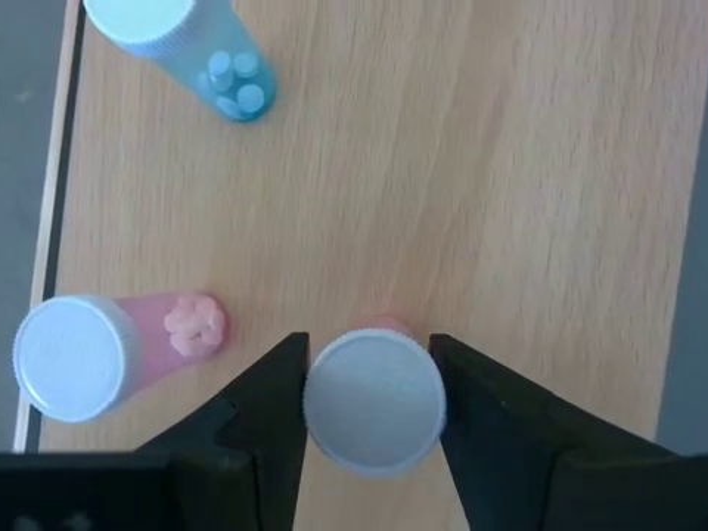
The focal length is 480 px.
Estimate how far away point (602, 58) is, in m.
0.135
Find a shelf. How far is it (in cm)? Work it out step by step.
Position in the image: (516, 176)
Endpoints: (50, 224), (685, 224)
Apparent size = 685 - 50 = 635 px
Physical size ≈ 20.2 cm
Depth = focal length * physical size / apparent size = 480 * 20.2 / 635 = 15.3 cm
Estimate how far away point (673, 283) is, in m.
0.133
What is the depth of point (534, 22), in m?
0.138
